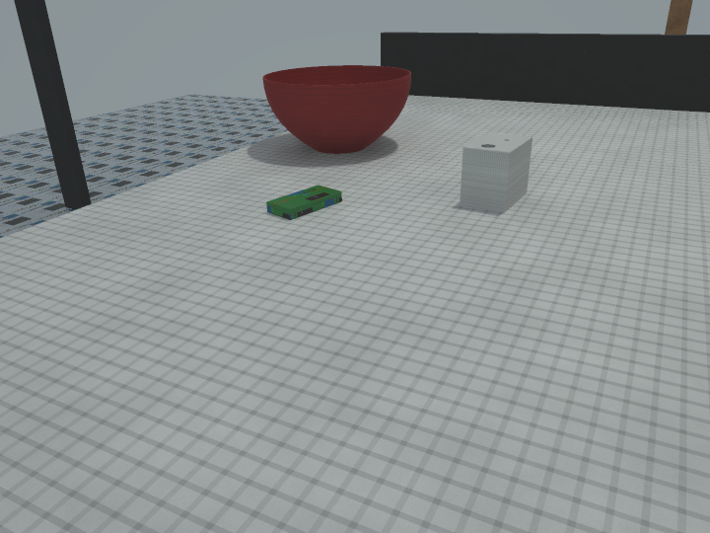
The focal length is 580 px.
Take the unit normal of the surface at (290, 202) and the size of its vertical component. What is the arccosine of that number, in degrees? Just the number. 1
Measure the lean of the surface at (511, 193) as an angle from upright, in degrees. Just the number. 0
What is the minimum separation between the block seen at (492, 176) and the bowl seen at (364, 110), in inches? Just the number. 5.6
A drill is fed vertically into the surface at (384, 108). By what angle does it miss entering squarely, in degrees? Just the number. 71
